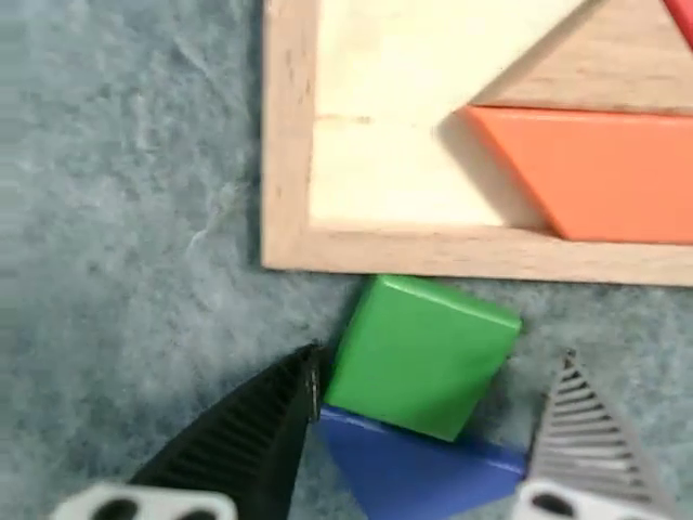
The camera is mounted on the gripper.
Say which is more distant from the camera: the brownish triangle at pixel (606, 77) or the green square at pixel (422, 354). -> green square
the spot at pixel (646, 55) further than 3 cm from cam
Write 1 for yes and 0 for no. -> 1
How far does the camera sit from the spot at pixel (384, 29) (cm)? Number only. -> 9.0
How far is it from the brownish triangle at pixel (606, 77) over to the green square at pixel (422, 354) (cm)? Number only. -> 6.6
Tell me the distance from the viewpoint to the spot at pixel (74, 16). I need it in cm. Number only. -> 9.3
